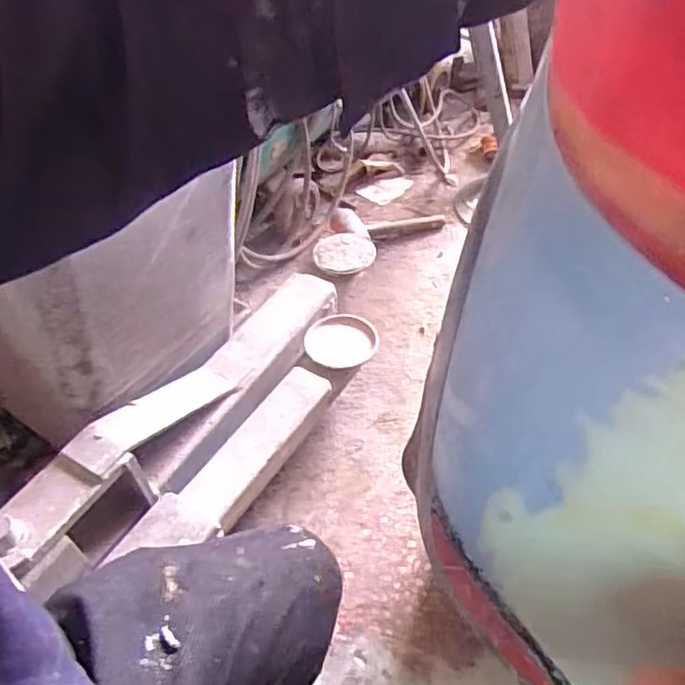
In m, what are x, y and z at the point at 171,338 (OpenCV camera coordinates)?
(-0.266, -0.006, 0.972)

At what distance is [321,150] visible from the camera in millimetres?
1744

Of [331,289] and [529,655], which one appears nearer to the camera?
[529,655]

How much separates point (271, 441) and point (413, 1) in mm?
813

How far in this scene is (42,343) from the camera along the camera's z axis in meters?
0.80

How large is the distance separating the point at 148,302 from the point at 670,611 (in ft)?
2.35

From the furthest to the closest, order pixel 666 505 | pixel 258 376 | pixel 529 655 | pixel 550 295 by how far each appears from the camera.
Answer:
pixel 258 376 > pixel 529 655 > pixel 550 295 > pixel 666 505

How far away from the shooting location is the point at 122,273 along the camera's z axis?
790 millimetres

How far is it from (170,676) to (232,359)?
23.79 inches

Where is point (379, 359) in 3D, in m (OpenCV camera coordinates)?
(0.073, 0.034, 1.235)

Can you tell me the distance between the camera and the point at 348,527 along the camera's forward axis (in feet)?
3.31

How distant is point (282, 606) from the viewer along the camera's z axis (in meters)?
0.63

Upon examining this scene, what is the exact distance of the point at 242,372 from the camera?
3.488 ft

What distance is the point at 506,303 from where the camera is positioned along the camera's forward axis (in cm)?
46.2

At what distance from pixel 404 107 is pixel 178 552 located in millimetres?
1415

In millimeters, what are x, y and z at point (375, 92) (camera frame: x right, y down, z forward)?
(14, -103, 259)

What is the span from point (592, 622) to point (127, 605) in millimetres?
401

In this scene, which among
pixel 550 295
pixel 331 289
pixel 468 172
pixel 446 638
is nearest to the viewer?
pixel 550 295

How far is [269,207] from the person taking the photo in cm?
145.4

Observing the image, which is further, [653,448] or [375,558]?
[375,558]

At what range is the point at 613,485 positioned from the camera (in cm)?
37.5

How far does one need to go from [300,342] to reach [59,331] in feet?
1.54
